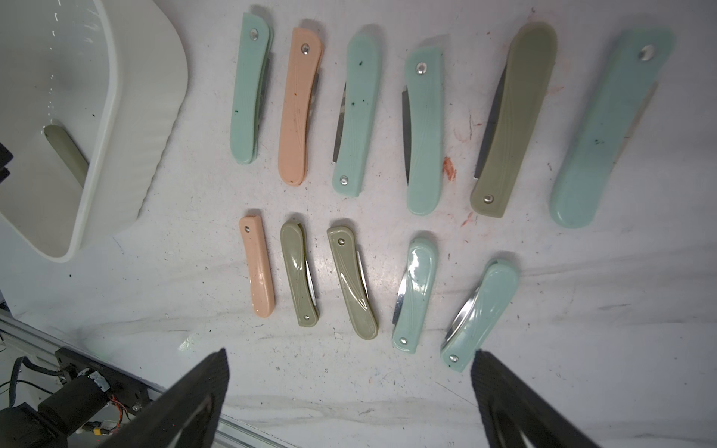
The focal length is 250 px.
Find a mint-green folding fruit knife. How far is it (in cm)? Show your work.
Pixel: (255, 41)
Edges: (234, 87), (265, 91)
Size in pixels = sqrt((265 - 234)^2 + (91 - 87)^2) = 31 px
Physical size ≈ 2.3 cm
Depth = focal length * physical size / size in pixels = 250 * 2.3 / 31 = 18.5 cm
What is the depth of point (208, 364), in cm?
8.4
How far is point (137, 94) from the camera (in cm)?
17.0
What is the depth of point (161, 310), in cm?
32.0
